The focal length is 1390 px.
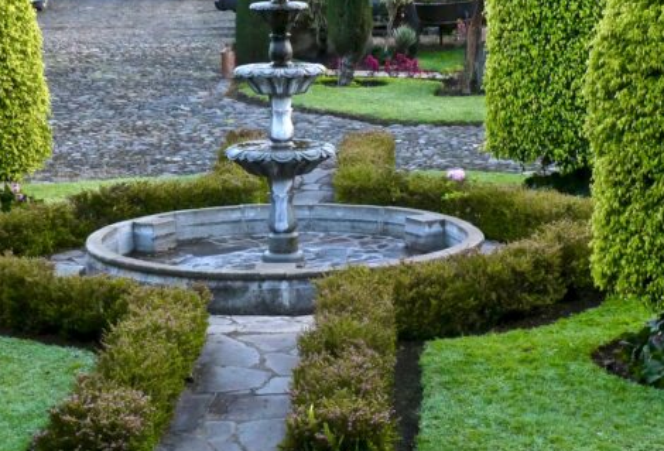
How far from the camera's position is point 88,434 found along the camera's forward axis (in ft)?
19.0

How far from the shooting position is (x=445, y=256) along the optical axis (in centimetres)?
903

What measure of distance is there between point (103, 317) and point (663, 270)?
3175 mm

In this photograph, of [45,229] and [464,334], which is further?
[45,229]

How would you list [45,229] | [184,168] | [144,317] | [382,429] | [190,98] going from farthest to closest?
[190,98]
[184,168]
[45,229]
[144,317]
[382,429]

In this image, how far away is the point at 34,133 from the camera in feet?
36.2

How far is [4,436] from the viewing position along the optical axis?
21.4ft

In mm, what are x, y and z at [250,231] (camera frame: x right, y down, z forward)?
(-646, 45, 11028)

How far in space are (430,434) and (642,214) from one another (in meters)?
1.59

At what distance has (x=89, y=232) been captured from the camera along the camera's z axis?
11.0 m

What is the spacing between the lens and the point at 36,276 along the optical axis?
8.38 meters

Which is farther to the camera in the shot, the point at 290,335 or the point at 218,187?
the point at 218,187

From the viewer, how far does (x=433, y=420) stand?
268 inches

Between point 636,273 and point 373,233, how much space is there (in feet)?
13.3

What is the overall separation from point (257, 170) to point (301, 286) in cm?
113

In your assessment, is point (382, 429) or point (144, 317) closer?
point (382, 429)

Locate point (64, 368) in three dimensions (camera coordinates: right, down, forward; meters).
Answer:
(-1.48, 0.79, 7.63)

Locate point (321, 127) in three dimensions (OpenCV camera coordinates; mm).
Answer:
(-134, -1227, 17452)

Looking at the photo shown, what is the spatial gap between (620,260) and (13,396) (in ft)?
10.5

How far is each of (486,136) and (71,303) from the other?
5161mm

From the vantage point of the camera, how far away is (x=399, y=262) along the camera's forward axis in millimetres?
8678

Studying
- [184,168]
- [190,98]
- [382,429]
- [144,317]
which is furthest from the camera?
[190,98]

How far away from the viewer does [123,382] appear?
20.8 ft
